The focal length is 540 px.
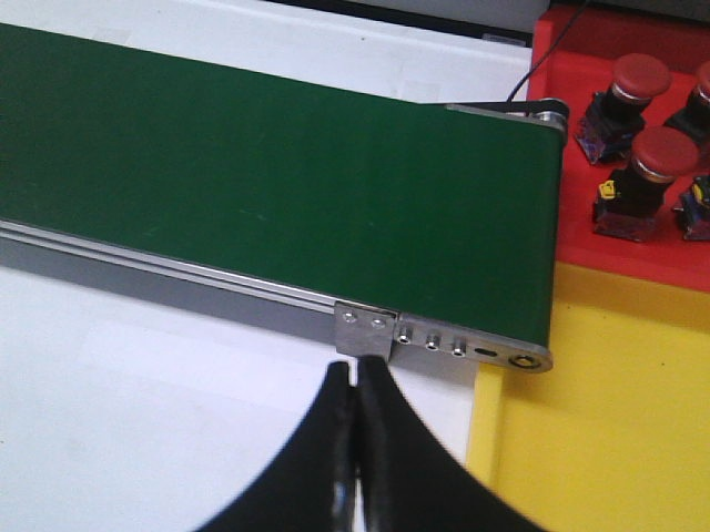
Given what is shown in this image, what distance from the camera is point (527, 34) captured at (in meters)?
0.49

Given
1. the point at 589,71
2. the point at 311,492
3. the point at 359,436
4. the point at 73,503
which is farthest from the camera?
the point at 589,71

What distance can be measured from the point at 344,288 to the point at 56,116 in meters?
0.22

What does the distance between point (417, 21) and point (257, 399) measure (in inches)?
14.40

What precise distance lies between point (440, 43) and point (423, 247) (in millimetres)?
263

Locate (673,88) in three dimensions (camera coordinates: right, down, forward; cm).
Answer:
(27.3, -14.0, 46.7)

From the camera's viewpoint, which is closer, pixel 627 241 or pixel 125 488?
pixel 125 488

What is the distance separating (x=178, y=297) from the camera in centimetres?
36.4

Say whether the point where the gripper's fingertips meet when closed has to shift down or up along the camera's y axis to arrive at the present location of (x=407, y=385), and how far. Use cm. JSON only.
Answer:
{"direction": "down", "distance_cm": 4.9}

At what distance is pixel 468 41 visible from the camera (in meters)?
0.49

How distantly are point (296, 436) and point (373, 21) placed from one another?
1.579ft

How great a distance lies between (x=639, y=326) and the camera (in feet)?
1.16

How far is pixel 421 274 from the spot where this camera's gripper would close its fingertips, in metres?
0.18

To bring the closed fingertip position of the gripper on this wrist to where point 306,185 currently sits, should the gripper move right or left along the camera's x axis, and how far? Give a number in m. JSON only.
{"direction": "left", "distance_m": 0.029}

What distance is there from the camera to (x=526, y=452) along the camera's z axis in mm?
314

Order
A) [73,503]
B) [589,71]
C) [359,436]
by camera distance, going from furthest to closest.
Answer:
[589,71], [73,503], [359,436]

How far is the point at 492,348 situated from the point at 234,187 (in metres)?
0.17

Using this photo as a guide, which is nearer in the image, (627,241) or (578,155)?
(627,241)

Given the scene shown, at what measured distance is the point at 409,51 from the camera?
0.48 m

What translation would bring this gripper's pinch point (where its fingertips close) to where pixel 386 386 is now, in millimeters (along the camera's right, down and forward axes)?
(3, -8, -18)

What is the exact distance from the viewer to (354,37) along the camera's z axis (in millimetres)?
490

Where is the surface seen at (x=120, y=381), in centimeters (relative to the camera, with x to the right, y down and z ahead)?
(-14.1, 7.8, 33.5)

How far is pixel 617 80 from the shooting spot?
36.6cm

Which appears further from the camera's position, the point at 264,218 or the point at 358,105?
the point at 358,105

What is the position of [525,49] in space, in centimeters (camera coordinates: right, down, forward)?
(15.4, -18.1, 48.7)

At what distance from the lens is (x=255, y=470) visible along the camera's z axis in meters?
0.31

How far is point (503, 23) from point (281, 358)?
35.8 centimetres
